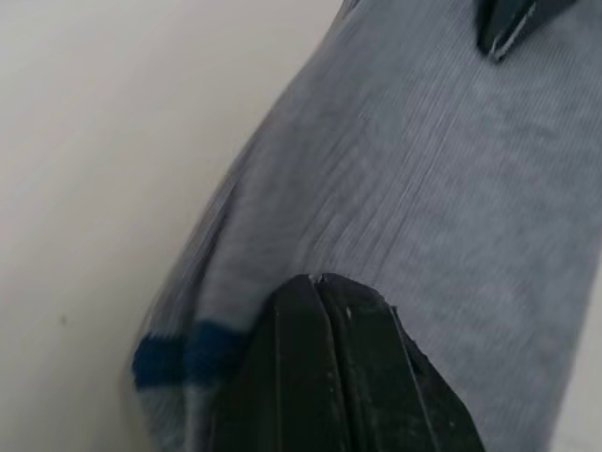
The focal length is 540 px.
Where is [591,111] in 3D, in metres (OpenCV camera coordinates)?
(0.073, -0.029, 0.139)

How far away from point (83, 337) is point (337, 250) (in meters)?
0.05

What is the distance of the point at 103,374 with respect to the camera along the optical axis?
3.79 inches

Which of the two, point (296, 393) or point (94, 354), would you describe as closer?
point (296, 393)

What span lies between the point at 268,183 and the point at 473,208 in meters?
0.04

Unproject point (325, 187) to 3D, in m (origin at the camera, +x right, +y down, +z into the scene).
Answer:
(0.005, -0.008, 0.109)

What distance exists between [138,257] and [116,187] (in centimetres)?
1.8

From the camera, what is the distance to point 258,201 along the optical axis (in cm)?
10.4

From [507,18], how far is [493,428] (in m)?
0.10

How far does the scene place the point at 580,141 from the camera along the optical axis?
0.441ft

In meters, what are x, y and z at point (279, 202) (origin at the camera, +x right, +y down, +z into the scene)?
(-0.004, -0.004, 0.105)

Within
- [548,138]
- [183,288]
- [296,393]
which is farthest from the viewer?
[548,138]

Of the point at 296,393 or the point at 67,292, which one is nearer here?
the point at 296,393

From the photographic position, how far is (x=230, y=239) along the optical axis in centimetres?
9.9

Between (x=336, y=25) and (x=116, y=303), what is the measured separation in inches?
3.43

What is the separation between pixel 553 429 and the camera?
0.11m

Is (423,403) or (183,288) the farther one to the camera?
(183,288)

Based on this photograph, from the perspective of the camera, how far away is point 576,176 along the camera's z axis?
0.13 meters

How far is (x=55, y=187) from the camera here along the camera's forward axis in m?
0.11

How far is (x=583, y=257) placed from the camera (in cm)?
12.4

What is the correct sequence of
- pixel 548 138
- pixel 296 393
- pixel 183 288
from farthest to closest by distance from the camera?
pixel 548 138, pixel 183 288, pixel 296 393

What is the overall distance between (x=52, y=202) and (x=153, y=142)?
0.03 meters

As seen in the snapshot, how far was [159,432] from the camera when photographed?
0.09 metres
